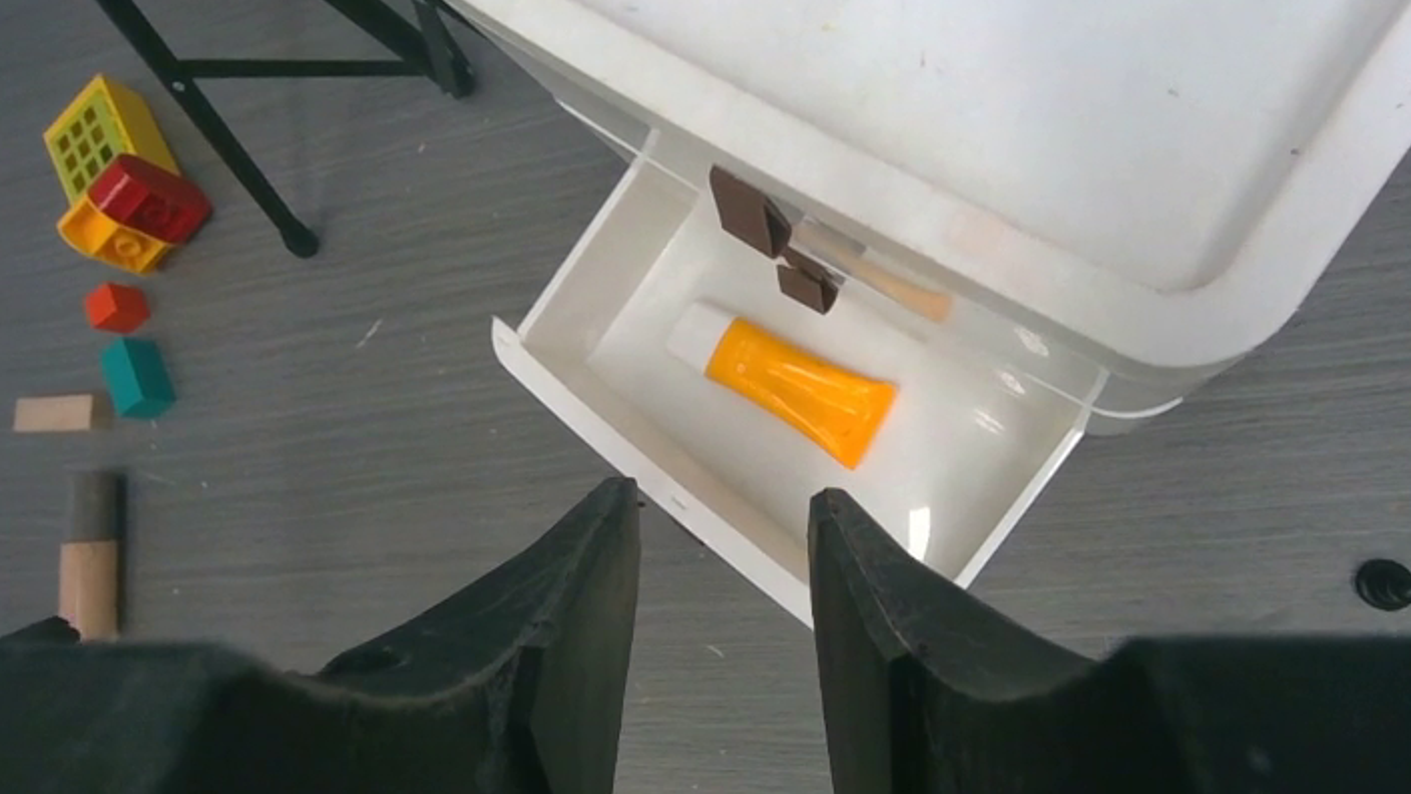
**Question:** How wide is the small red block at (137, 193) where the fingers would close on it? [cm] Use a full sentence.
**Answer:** To fit around the small red block at (137, 193), the fingers should spread 4.2 cm.

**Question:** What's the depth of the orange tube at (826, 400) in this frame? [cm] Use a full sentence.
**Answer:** In this image, the depth of the orange tube at (826, 400) is roughly 42.8 cm.

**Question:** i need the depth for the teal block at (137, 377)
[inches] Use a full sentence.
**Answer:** The teal block at (137, 377) appears at a camera distance of 22.5 in.

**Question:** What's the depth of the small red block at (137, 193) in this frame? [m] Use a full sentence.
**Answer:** The camera is separated from the small red block at (137, 193) by 0.552 m.

